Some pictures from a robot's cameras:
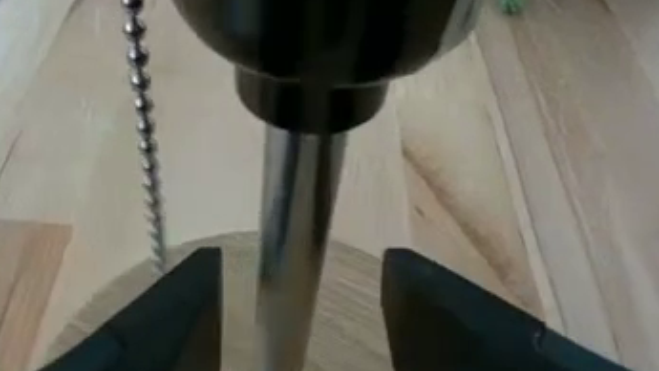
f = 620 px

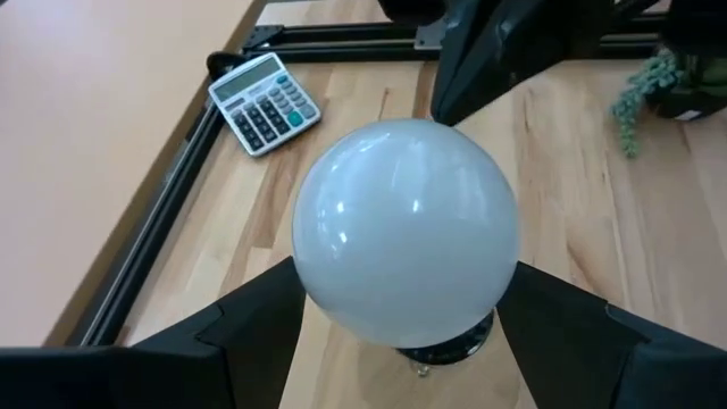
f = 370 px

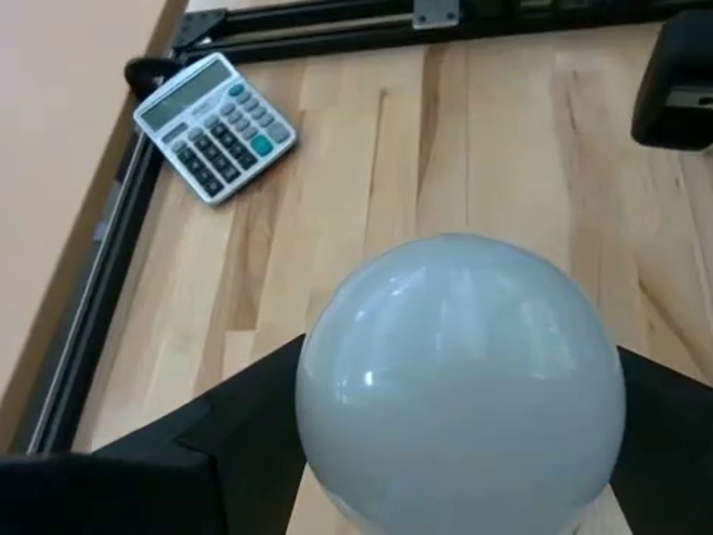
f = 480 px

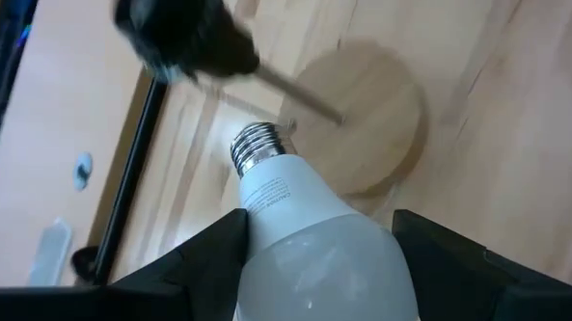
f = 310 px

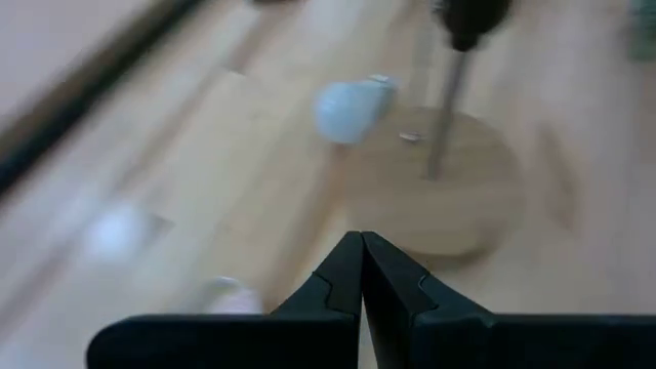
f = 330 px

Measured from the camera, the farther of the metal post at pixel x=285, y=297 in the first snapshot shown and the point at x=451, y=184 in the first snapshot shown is the point at x=451, y=184 in the first snapshot shown.
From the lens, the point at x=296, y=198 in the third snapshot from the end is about 49cm away.
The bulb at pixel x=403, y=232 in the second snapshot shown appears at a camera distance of 8cm.
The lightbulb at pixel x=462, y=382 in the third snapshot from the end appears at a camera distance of 8cm.
